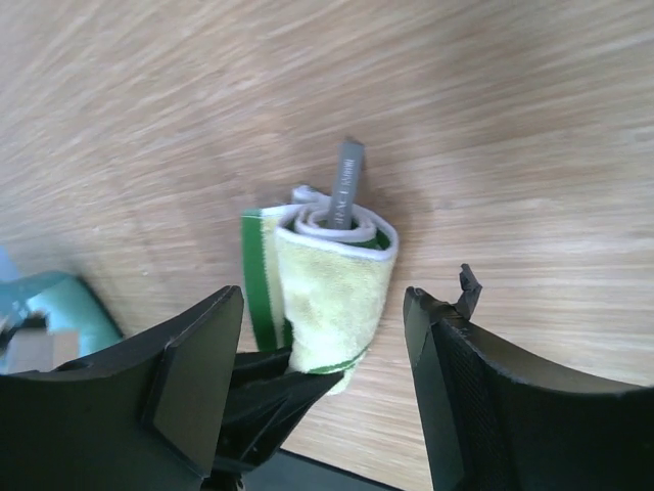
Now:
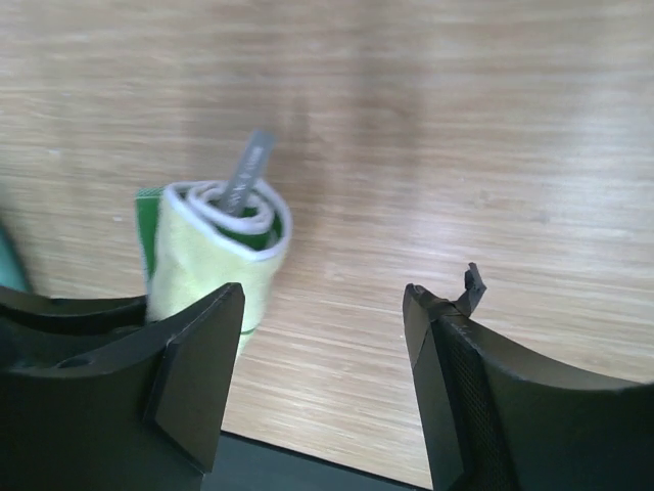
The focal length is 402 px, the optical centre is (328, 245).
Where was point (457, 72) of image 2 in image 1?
[307, 78]
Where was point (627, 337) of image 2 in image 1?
[601, 327]
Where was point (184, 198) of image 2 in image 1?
moved
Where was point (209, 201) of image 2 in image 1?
moved
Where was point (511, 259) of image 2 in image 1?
[434, 255]
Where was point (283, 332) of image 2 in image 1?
hidden
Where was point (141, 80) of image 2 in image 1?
[116, 161]
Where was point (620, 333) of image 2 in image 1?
[590, 324]
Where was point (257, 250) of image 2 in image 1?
moved
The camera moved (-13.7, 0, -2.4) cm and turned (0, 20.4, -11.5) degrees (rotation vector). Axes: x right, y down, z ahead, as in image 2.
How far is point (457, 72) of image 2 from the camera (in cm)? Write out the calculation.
In image 1: (307, 78)
Lens distortion: small
Without the rotation = (307, 78) rotated by (0, -20.4, 11.5) degrees = (193, 50)
Disparity in x = 193 - 457 = -264 px
Pixels from centre = 193 - 328 = -135 px
Depth = (focal length * move right - pixels from centre * move ahead) / disparity = (402 * (-13.7) - (-135) * (-2.4)) / (-264) = (-5507.4 - 324) / (-264) = -5831.4 / (-264) = 22.1 cm
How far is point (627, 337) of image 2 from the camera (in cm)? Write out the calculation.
In image 1: (601, 327)
Lens distortion: small
Without the rotation = (601, 327) rotated by (0, -20.4, 11.5) degrees = (410, 348)
Disparity in x = 410 - 627 = -217 px
Pixels from centre = 410 - 328 = 82 px
Depth = (focal length * move right - pixels from centre * move ahead) / disparity = (402 * (-13.7) - 82 * (-2.4)) / (-217) = (-5507.4 - (-196.8)) / (-217) = -5310.6 / (-217) = 24.5 cm
